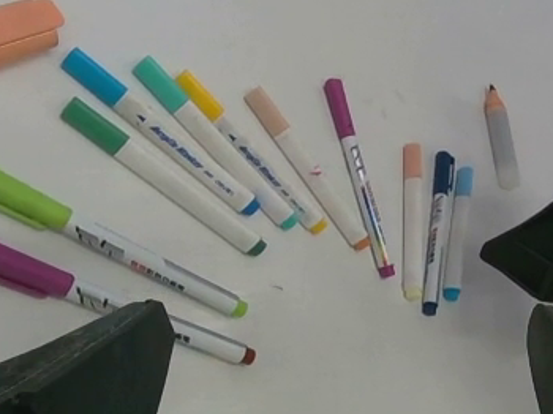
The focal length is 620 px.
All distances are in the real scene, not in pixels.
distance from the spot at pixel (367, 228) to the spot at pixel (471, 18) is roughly 30 cm
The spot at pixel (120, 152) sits 32 cm from the camera.
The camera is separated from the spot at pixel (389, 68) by 49 cm.
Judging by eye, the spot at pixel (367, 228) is 42 cm from the camera.
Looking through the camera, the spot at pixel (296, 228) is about 38 cm away.
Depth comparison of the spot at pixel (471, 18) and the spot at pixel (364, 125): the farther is the spot at pixel (471, 18).
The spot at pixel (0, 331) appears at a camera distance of 27 cm.
